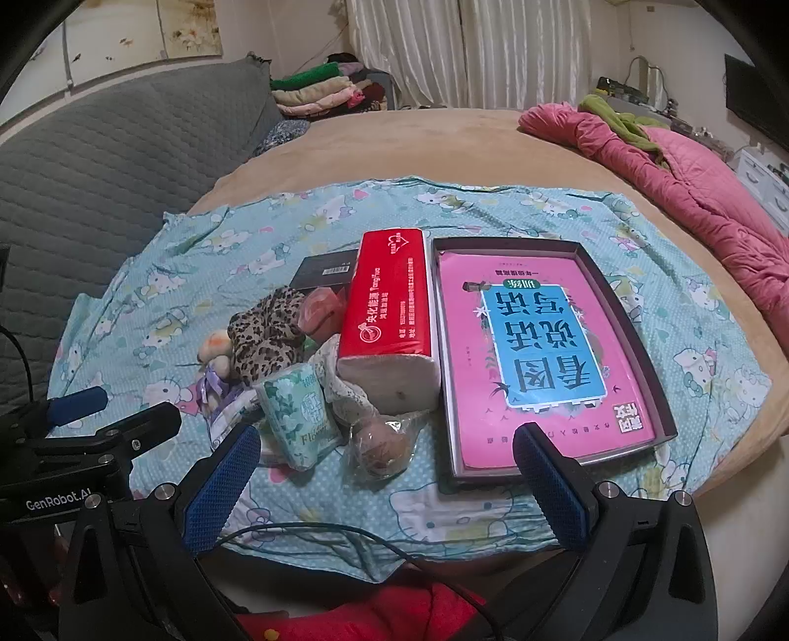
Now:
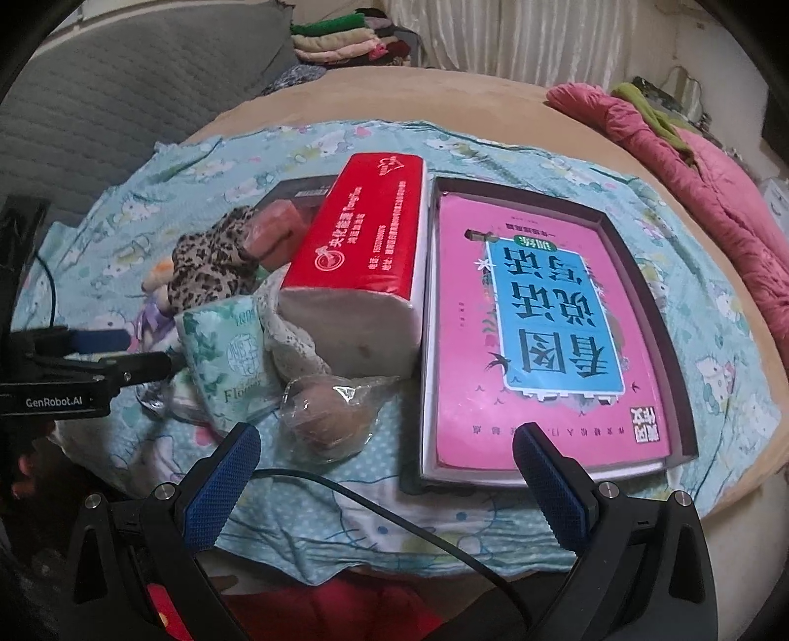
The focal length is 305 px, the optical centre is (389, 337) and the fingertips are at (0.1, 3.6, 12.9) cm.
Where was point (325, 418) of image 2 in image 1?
[383, 445]
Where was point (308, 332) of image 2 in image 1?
[361, 386]
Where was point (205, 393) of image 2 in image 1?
[287, 439]
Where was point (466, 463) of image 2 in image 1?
[485, 465]
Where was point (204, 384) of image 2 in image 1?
[286, 433]
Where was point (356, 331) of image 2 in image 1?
[395, 382]
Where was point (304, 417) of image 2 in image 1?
[368, 446]
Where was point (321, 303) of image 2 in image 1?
[369, 366]
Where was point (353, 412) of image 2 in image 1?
[400, 439]
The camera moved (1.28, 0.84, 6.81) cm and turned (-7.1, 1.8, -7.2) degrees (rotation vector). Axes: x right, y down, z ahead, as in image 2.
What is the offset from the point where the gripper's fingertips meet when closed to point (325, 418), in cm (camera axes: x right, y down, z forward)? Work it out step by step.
In image 1: (383, 445)
Lens distortion: small
Without the rotation = (383, 445) rotated by (7.1, -1.8, 7.2) degrees = (363, 402)
Disparity in x = 363 − 325 = 38 px
Pixels from centre = 363 − 389 = -26 px
Depth = (focal length × move right − pixels from centre × move ahead) / disparity = (305 × 1.28 − (-26) × 6.81) / 38 = (390.4 − (-177.06)) / 38 = 567.46 / 38 = 14.9 cm
Right of the camera ≈ -3.2 cm
Down from the camera ≈ 4.1 cm
From the fingertips = (right, down, depth) − fingertips = (-3.2, 4.1, 14.9) − (0.1, 3.6, 12.9) = (-3.3, 0.5, 2.0) cm
If I closed now, would that point be between the fingertips? no
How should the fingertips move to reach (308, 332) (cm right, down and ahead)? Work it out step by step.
In image 1: (361, 386)
Lens distortion: small
Without the rotation = (361, 386) rotated by (7.1, -1.8, 7.2) degrees = (348, 344)
Disparity in x = 348 − 308 = 40 px
Pixels from centre = 348 − 389 = -41 px
Depth = (focal length × move right − pixels from centre × move ahead) / disparity = (305 × 1.28 − (-41) × 6.81) / 40 = (390.4 − (-279.21)) / 40 = 669.61 / 40 = 16.7 cm
Right of the camera = (x − centre x) × depth / focal length = (308 − 389) × 16.7 / 305 = -4.4 cm
Down from the camera = (y − centre y) × depth / focal length = (332 − 337) × 16.7 / 305 = -0.3 cm
From the fingertips = (right, down, depth) − fingertips = (-4.4, -0.3, 16.7) − (0.1, 3.6, 12.9) = (-4.5, -3.9, 3.8) cm
If I closed now, would that point be between the fingertips? no
